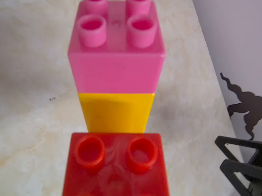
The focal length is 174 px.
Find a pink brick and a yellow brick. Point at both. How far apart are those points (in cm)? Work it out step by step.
Pink brick: pixel (117, 67), depth ≈ 6.1 cm
Yellow brick: pixel (117, 116), depth ≈ 8.3 cm
Gap in the image plane ≈ 1.7 cm
Depth gap = 8.3 - 6.1 = 2.2 cm
Straight-line distance = √(gap in the image plane² + depth gap²) = √(1.7² + 2.2²) = 2.8 cm
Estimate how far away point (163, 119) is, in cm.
36.0
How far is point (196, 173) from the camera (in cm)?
39.3
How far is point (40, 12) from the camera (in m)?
0.237
